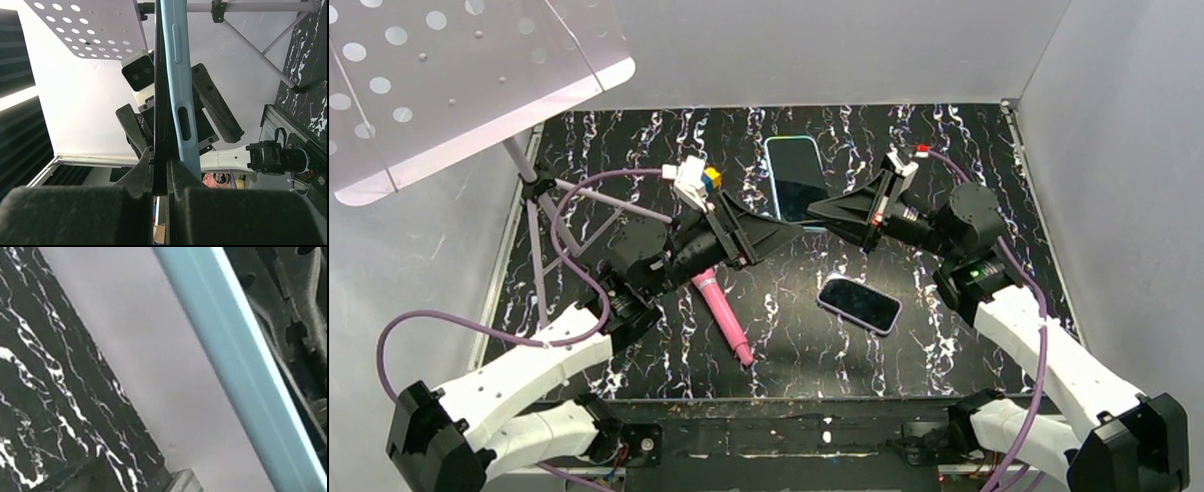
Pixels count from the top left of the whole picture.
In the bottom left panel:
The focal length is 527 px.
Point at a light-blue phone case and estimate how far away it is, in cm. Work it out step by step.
Location: (208, 311)
Edge pixels: (178, 300), (232, 270)
Apparent span = sqrt((232 - 178)^2 + (300 - 270)^2) = 62 px
Physical span ≈ 1.2 cm
Distance from the camera = focal length * physical span / apparent span = 527 * 1.2 / 62 = 10.2 cm
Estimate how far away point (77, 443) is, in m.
0.61
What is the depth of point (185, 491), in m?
0.79
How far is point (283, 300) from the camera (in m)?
0.18
